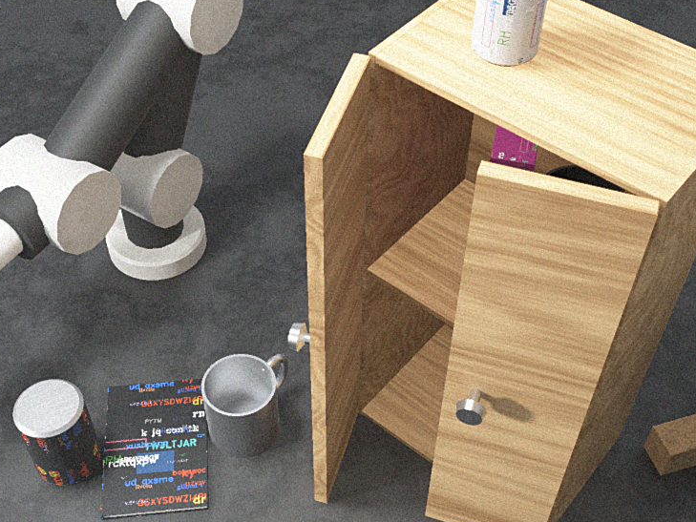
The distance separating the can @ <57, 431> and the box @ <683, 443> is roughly 685 mm.
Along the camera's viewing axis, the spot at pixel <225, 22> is 1147 mm out.
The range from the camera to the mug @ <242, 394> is 1154 mm.
